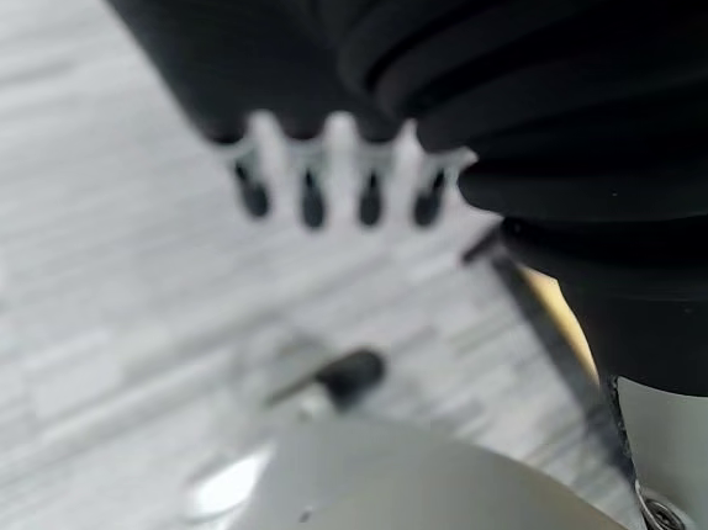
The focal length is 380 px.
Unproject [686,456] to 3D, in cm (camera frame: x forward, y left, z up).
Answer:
(9.3, -8.4, -4.8)

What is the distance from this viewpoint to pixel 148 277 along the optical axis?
54.7 centimetres

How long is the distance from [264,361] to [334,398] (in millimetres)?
108

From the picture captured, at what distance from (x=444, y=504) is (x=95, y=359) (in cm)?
52.8

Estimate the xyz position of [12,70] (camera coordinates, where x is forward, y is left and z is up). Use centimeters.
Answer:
(65.2, 55.4, 31.5)

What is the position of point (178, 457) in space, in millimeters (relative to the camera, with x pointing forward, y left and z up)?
(463, 215, -236)

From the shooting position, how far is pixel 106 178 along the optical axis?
59.6 centimetres

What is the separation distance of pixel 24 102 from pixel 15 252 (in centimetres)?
26.1

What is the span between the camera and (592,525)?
0.364 feet

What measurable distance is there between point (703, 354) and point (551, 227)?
0.04 metres

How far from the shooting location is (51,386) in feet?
1.58

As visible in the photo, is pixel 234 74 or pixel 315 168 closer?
pixel 234 74

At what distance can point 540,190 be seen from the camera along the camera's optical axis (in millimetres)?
69

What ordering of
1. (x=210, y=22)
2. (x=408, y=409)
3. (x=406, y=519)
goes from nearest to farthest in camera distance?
(x=210, y=22)
(x=406, y=519)
(x=408, y=409)

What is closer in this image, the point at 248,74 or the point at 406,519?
the point at 248,74

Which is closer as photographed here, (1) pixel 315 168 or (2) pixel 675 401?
(2) pixel 675 401

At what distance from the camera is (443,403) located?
0.54m

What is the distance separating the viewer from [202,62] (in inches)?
3.40

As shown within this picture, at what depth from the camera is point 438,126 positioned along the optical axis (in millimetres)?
75

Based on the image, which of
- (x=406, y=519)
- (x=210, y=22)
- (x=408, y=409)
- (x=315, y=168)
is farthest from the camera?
(x=408, y=409)

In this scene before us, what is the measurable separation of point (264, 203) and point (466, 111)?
109 mm

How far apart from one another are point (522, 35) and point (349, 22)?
0.03 metres

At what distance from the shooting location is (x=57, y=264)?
1.762 ft
